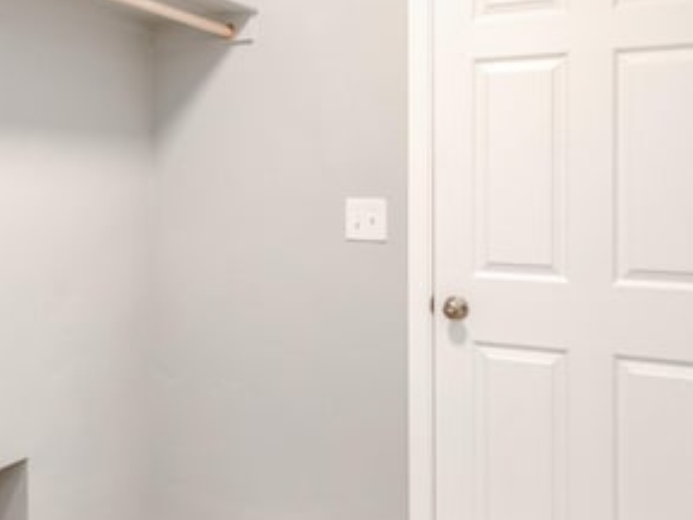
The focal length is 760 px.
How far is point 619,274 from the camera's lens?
6.74 ft

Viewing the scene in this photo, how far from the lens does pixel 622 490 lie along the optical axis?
2.11m

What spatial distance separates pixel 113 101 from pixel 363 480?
1373mm

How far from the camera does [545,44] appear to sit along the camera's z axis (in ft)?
6.66

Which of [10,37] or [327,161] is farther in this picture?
[327,161]

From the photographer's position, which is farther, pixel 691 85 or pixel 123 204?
pixel 123 204

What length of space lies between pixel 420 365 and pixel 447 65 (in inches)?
33.3

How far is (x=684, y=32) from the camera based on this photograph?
192 cm

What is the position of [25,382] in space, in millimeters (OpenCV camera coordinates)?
(-869, 330, 1991)

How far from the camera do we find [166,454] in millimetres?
2570

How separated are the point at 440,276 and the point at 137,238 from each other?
974 millimetres

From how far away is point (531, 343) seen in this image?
7.03ft

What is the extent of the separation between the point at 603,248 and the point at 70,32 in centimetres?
157

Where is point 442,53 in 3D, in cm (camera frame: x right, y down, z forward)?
(26, -58, 213)

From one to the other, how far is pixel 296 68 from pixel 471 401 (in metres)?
1.09

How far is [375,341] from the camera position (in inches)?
89.9

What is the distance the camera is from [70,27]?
2.05 meters

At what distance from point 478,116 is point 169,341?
124 cm

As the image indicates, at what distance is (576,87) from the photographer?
202cm

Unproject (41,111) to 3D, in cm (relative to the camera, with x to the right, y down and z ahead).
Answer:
(-84, -41, 197)
